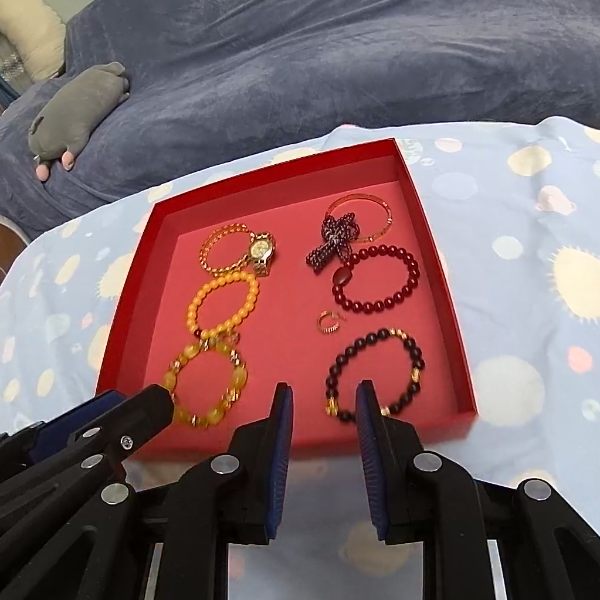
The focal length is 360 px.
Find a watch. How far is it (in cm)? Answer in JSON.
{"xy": [263, 243], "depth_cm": 29.9}
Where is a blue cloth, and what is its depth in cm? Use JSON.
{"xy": [280, 28], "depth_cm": 85.7}
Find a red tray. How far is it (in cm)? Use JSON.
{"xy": [286, 197], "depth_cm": 33.4}
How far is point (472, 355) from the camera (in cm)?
21.6
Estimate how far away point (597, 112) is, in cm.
61.1
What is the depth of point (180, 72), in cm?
98.5
